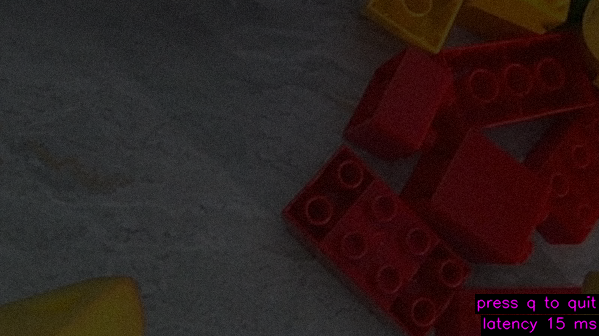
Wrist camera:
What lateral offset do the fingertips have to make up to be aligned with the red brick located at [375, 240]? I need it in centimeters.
Right: 0.6 cm.
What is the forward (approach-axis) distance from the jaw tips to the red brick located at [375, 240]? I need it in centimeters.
8.6 cm.
